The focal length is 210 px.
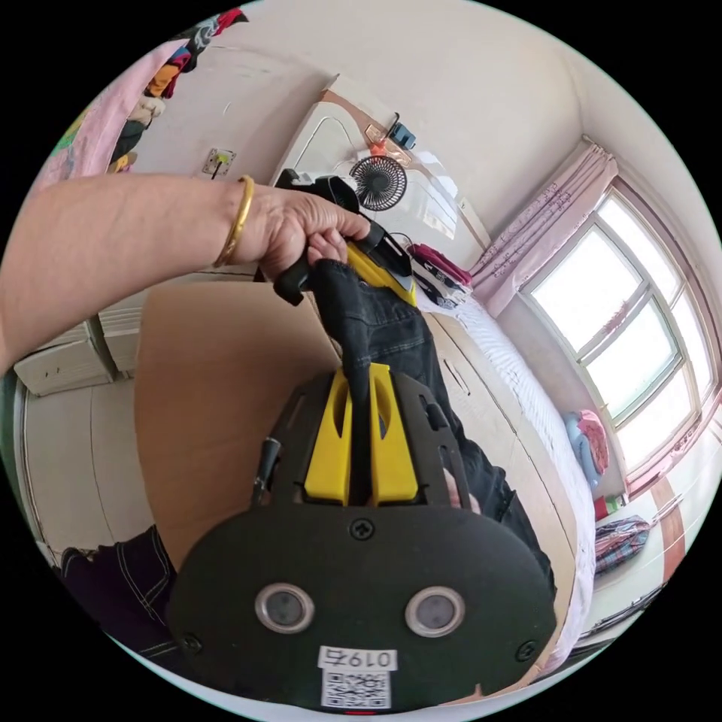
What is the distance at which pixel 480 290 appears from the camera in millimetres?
4537

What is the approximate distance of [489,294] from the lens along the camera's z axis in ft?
14.606

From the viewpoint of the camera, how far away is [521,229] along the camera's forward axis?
11.362 ft

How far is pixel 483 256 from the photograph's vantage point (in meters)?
4.234

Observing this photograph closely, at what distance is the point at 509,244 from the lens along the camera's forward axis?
12.352 ft

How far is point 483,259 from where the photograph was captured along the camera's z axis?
4255 millimetres

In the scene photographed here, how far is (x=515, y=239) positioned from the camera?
3633 millimetres

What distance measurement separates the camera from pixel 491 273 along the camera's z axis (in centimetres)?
424.1
